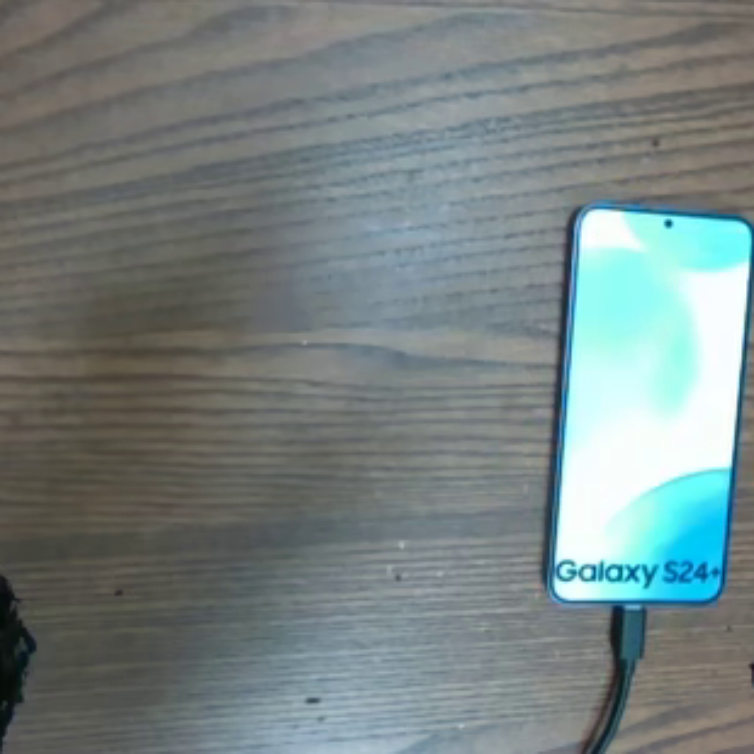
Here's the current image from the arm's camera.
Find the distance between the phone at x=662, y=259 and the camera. Roughly 30.8 centimetres from the viewpoint.
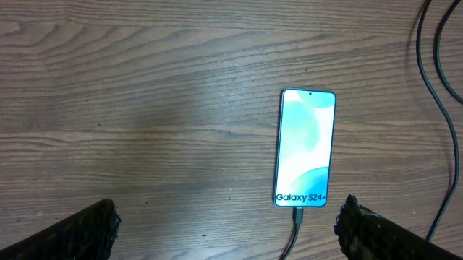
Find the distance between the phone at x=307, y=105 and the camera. Roughly 30.7 centimetres from the viewpoint.
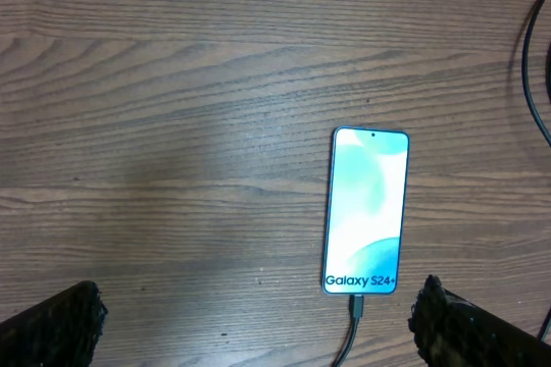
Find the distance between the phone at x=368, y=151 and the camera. Roughly 30.8 centimetres from the viewpoint.
